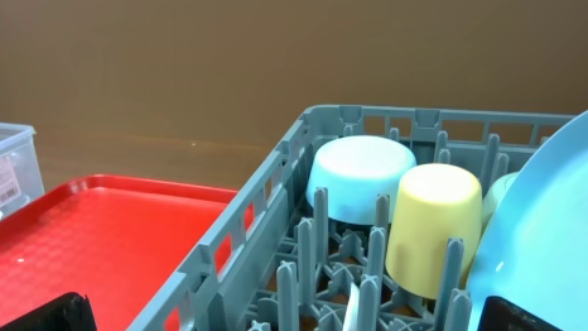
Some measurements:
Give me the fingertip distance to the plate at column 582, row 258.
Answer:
Approximately 0.215 metres
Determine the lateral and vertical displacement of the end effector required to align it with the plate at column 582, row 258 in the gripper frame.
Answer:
Right: 0.167 metres / down: 0.071 metres
